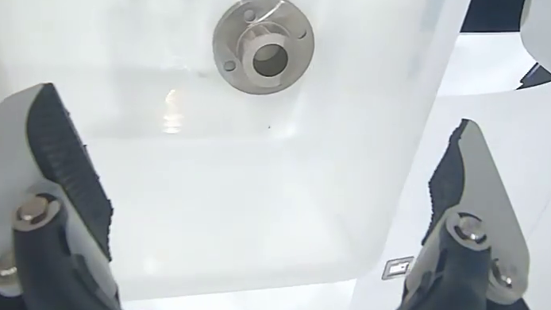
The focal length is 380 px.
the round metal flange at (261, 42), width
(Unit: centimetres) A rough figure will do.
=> 5
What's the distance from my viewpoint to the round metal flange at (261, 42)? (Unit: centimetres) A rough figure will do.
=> 19
